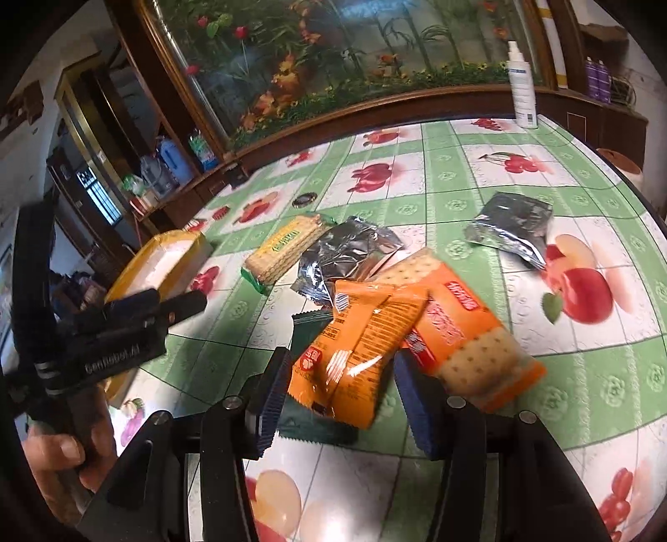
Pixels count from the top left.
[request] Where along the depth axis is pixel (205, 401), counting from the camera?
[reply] Approx. 18 cm
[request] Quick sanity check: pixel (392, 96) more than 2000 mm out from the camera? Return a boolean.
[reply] False
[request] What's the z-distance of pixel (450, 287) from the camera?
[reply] Approx. 15 cm
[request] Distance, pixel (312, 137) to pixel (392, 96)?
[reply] Approx. 44 cm
